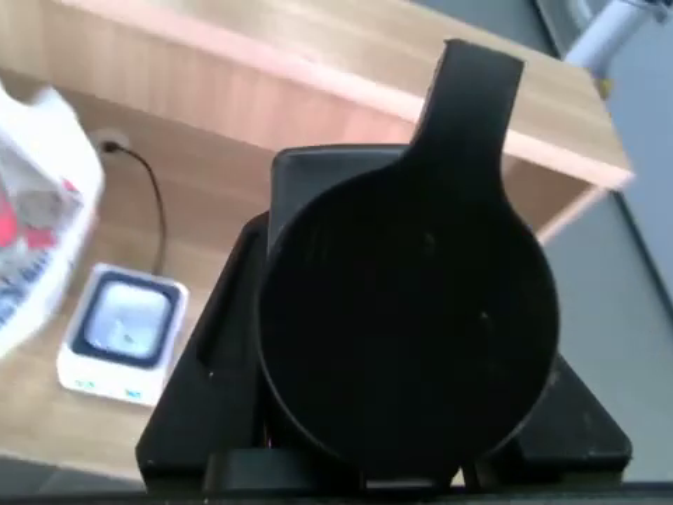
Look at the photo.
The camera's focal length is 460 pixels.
### For this image, determine the depth of point [52, 445]. Report lengths in cm. Answer in JSON.
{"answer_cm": 40.0}

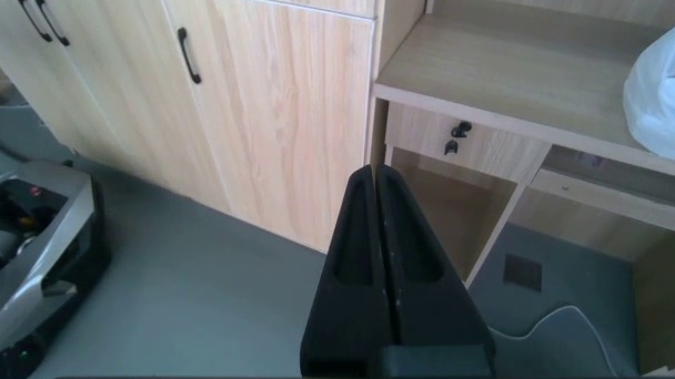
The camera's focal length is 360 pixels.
### For this image, determine the depth of point [550, 96]. Report lengths in cm. Answer in JSON.
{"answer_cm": 64.5}

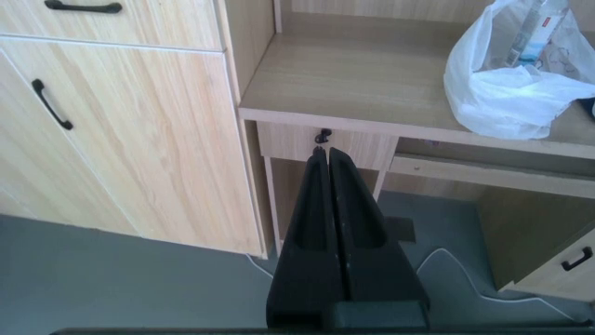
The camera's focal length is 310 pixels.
### For this image, determine the depth of point [225, 143]. Report lengths in cm. Answer in JSON.
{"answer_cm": 67.2}

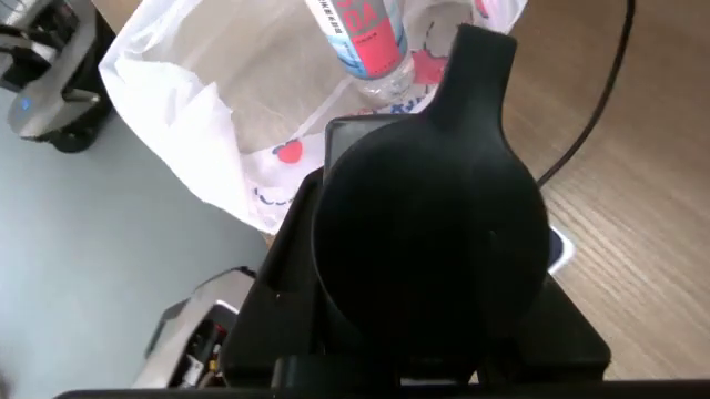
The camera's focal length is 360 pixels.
### For this image, determine the depth of point [545, 88]. Report lengths in cm. Answer in JSON.
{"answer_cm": 28.7}

